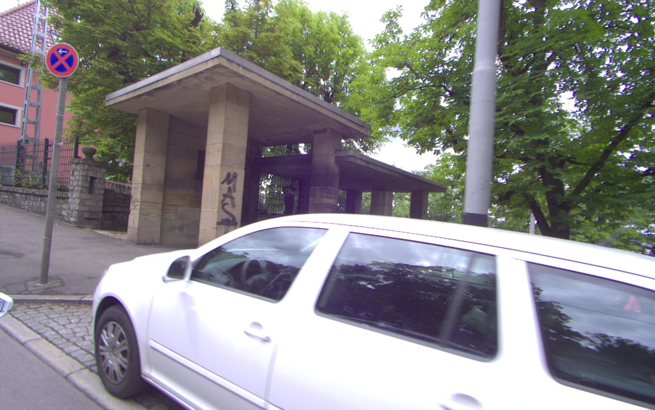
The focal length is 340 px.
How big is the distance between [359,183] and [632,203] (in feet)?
23.7

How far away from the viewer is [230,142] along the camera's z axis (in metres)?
5.81

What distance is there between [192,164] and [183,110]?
1.60 metres

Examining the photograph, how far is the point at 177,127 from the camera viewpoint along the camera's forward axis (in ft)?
27.5

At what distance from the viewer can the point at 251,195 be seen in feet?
32.9

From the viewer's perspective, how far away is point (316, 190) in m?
8.19

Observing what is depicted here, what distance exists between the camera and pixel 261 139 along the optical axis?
9764 millimetres

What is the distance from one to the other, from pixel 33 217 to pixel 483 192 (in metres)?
11.9

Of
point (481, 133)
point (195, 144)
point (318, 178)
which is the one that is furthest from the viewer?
point (195, 144)

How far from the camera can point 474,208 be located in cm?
339

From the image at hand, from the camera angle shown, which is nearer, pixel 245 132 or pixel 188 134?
pixel 245 132

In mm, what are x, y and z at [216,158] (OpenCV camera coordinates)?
(-1942, -922, 5810)

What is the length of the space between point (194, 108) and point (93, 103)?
3.25 meters

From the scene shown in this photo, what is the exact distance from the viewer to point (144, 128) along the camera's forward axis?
7.66 meters

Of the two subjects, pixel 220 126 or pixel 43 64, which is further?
pixel 220 126

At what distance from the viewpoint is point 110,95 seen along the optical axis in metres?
8.97

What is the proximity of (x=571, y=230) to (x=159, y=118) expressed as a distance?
409 inches

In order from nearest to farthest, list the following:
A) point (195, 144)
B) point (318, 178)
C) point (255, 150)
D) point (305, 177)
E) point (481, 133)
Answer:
point (481, 133) < point (318, 178) < point (195, 144) < point (255, 150) < point (305, 177)

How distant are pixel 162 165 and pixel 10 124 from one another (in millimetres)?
14379

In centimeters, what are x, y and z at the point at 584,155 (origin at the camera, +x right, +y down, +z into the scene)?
(778, -172, 1023)

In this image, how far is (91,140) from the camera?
12623mm

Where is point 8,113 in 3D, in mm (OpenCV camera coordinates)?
(-15304, -4635, 16080)
